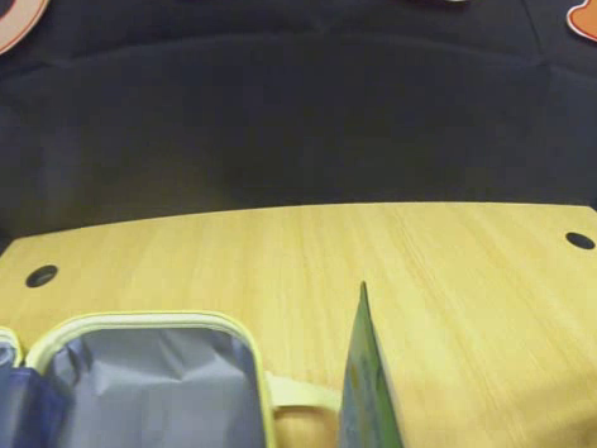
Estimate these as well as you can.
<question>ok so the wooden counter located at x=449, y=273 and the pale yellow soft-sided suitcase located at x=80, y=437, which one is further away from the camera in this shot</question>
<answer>The wooden counter</answer>
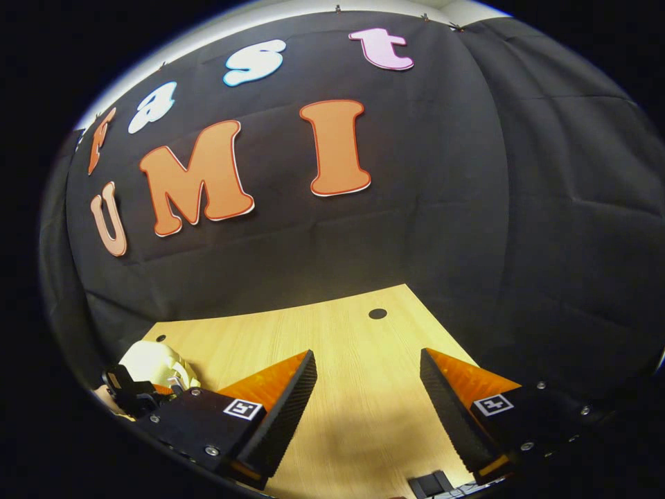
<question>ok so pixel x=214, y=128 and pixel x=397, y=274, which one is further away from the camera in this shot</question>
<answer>Pixel x=397, y=274</answer>
